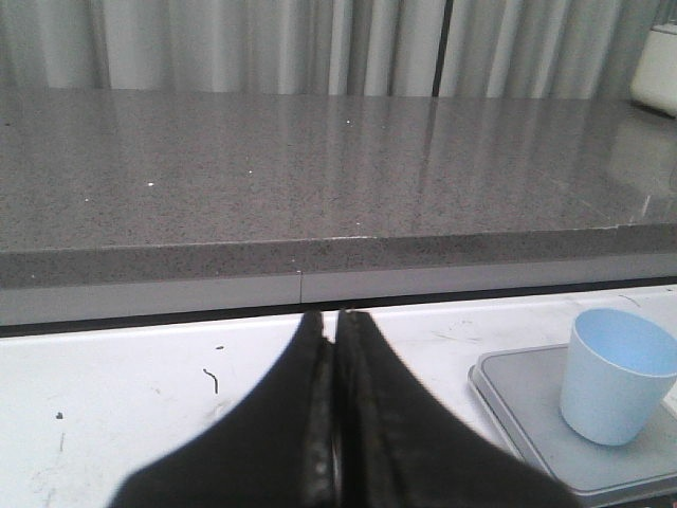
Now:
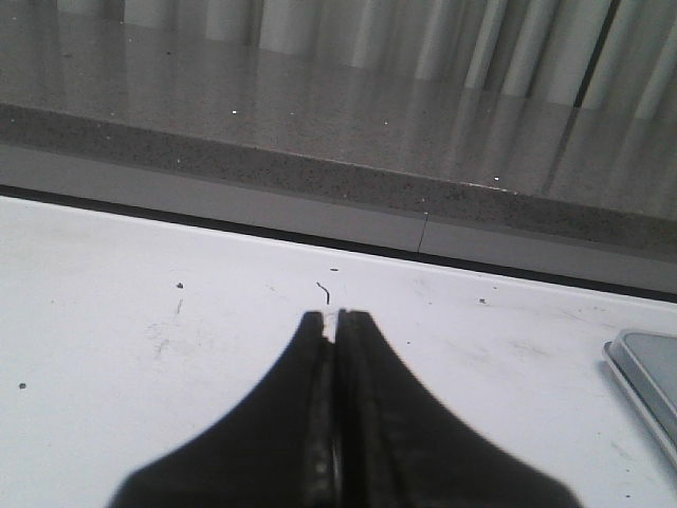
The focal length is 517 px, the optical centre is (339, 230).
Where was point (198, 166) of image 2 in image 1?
[56, 277]
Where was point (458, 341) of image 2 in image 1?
hidden
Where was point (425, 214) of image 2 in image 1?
[298, 272]
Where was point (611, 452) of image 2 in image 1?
hidden
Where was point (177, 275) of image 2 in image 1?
[55, 403]
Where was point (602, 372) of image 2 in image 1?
[470, 395]
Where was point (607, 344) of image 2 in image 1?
[471, 369]
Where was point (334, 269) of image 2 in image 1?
[220, 347]
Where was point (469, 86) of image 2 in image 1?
[332, 93]
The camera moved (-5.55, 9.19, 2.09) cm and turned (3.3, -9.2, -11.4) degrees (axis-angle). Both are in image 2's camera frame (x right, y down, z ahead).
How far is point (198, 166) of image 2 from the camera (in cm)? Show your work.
In image 1: (56, 277)
Lens distortion: small
With the camera's turn undone = (56, 277) rotated by (-3.3, 9.2, 11.4) degrees = (149, 257)
Shift in y = 257 - 166 = 91 px
Pixels from centre = 257 - 230 = 27 px
Depth = (focal length × move down - pixels from centre × move ahead) / shift = (517 × 9.19 - 27 × 2.09) / 91 = (4751.23 - 56.43) / 91 = 4694.8 / 91 = 51.6 cm
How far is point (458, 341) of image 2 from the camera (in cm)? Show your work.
In image 1: hidden, so can't triangulate
Estimated depth ≈ 43.9 cm
